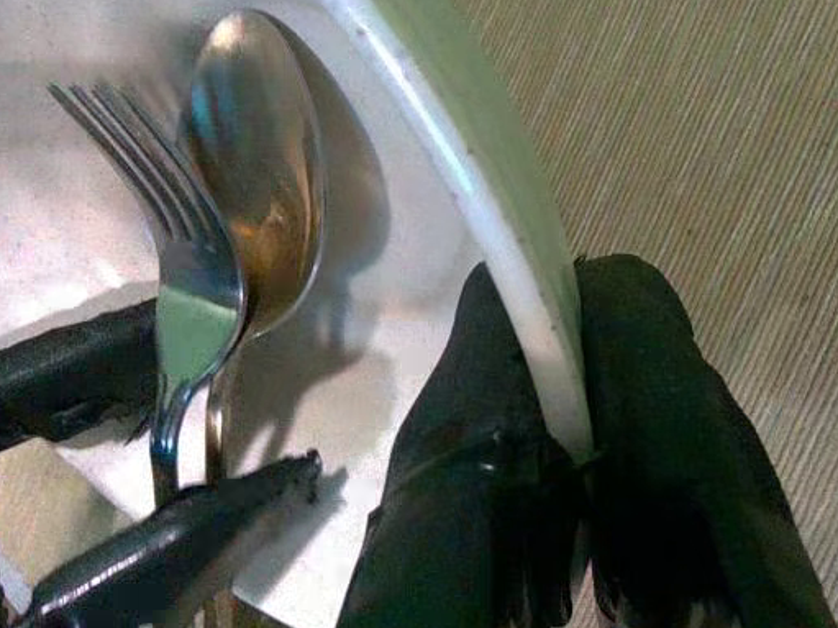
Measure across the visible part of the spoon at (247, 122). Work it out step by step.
Physical span: about 5.3 cm
Edge pixels: (218, 24), (300, 299)
Apparent span = sqrt((300 - 218)^2 + (299 - 24)^2) = 287 px
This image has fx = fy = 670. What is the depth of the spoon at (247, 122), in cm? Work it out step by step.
Distance from the camera = focal length * physical span / apparent span = 670 * 5.3 / 287 = 12.4 cm
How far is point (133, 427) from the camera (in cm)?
15.6
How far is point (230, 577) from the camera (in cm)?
14.3
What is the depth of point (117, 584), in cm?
12.8
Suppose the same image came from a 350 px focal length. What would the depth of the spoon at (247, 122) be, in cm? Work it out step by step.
Distance from the camera = focal length * physical span / apparent span = 350 * 5.3 / 287 = 6.5 cm
